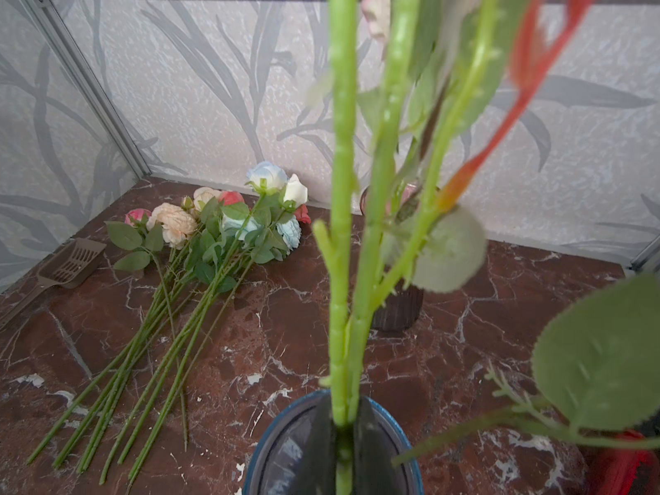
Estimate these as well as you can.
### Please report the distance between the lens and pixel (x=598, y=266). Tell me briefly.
Around 49 centimeters.

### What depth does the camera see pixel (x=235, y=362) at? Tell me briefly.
It's 43 centimeters away.

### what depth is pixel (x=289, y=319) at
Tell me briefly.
I'd estimate 47 centimeters.

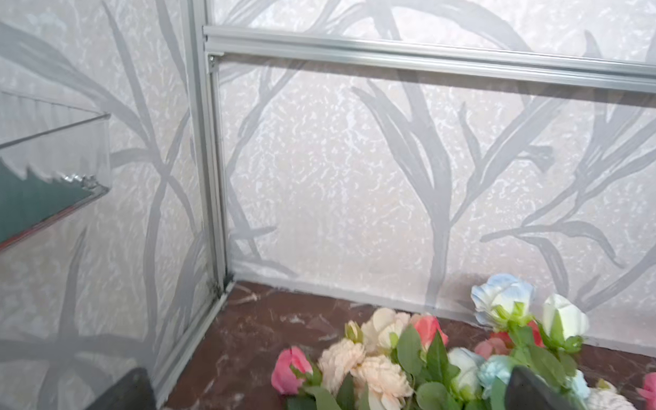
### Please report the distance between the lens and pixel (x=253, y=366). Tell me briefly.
Around 52 centimeters.

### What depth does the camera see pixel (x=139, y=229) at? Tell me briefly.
It's 47 centimeters away.

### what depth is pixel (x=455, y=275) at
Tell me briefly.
I'd estimate 62 centimeters.

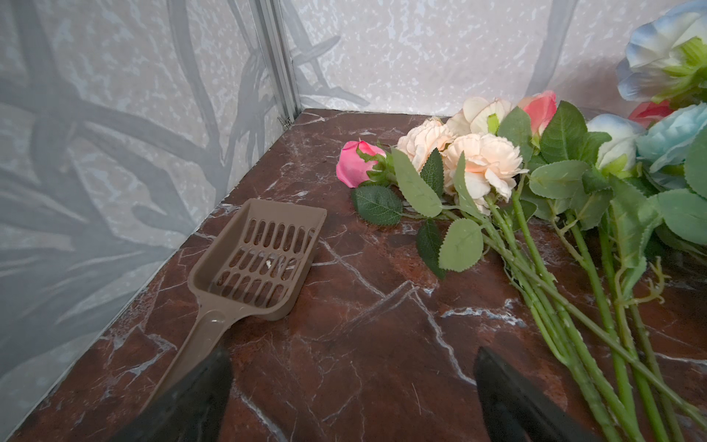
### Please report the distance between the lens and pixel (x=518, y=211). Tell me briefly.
Around 21 centimeters.

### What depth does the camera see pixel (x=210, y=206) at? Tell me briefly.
It's 35 centimeters away.

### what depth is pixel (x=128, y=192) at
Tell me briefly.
I'd estimate 25 centimeters.

